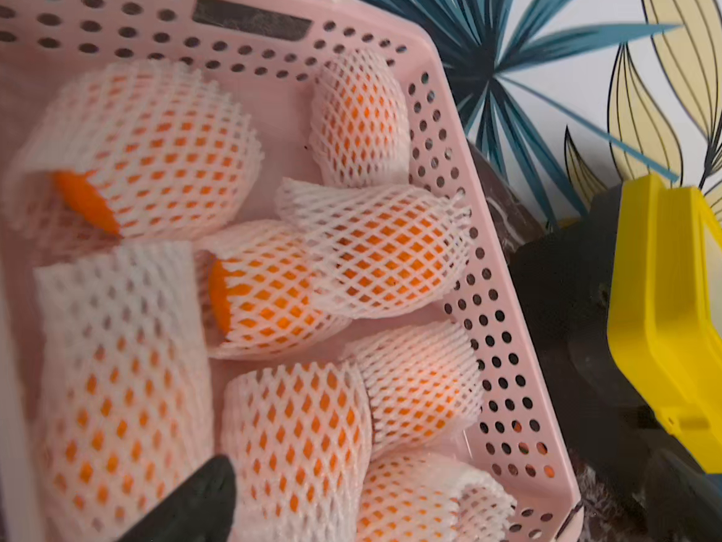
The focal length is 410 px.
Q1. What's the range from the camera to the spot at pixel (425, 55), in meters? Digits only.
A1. 0.295

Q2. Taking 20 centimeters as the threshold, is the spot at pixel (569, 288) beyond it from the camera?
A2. Yes

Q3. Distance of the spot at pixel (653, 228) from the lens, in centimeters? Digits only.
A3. 26.9

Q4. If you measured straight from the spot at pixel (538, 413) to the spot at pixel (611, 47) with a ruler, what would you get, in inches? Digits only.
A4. 11.8

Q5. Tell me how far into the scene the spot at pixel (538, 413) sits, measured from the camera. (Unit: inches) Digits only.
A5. 10.7

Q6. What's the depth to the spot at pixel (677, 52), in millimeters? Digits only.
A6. 302

